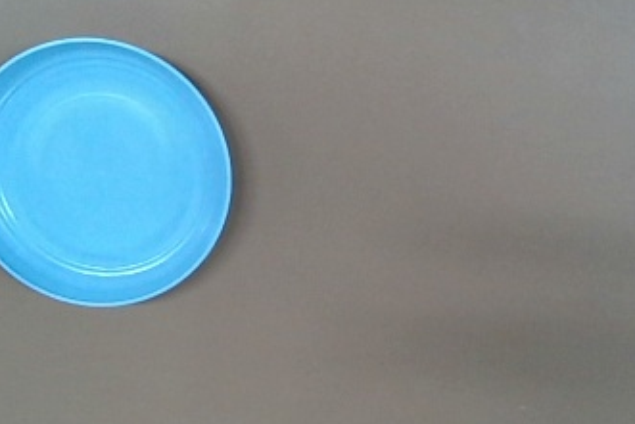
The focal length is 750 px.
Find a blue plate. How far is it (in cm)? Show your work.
Pixel: (94, 169)
Edges: (94, 39), (94, 306)
Apparent size = 306 - 39 = 267 px
Actual size ~ 19.8 cm
Distance = focal length * actual size / apparent size = 750 * 19.8 / 267 = 55.6 cm
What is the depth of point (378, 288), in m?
0.588
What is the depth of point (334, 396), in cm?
60.7
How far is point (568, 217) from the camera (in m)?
0.580
